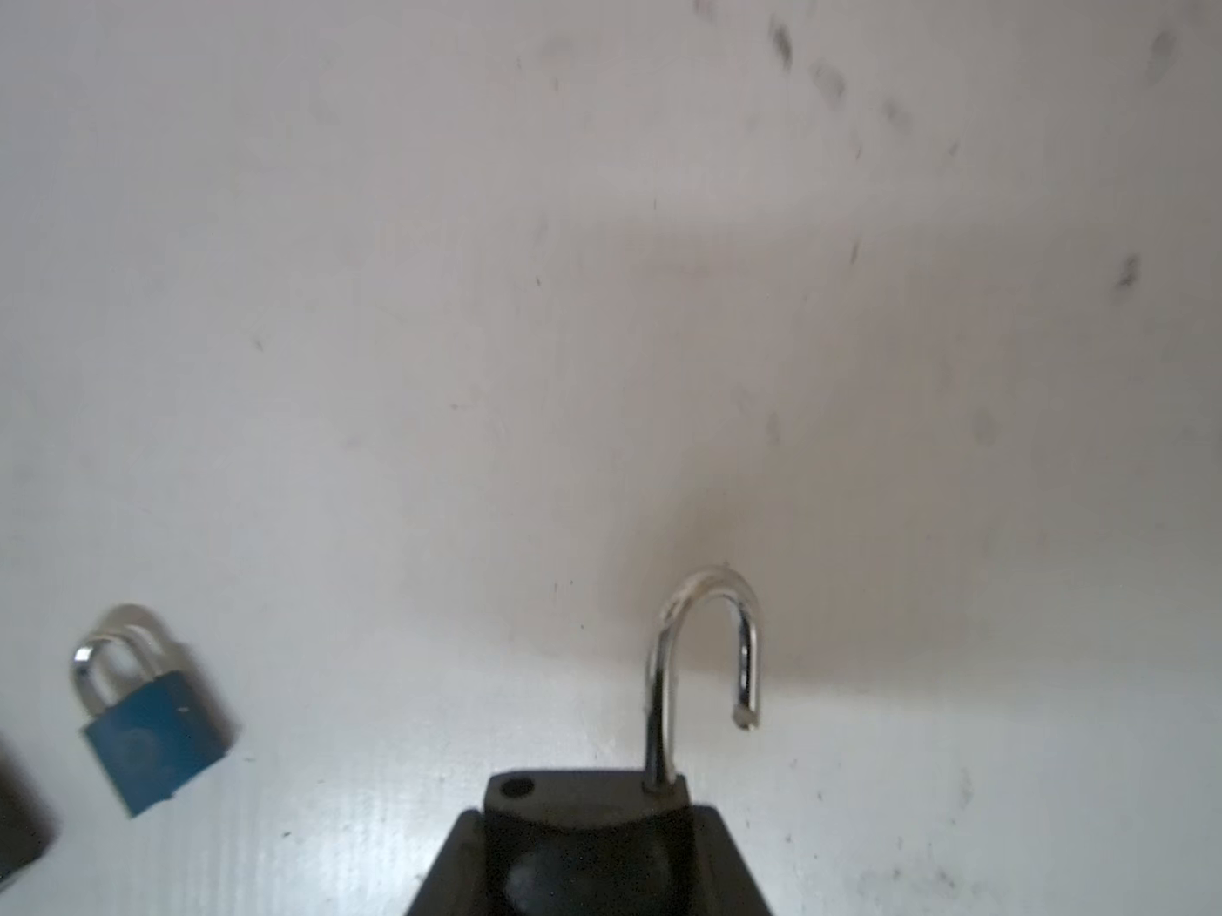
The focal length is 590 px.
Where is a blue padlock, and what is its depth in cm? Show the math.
Position in the image: (154, 734)
Endpoints: (95, 633), (181, 785)
Size in the image = √((181 - 95)² + (785 - 633)²) = 175 px
True size ≈ 4.5 cm
Distance = focal length × true size / size in the image = 590 × 4.5 / 175 = 15.2 cm
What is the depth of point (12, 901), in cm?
15.5
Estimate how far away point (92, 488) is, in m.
0.151
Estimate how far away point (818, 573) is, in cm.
13.8
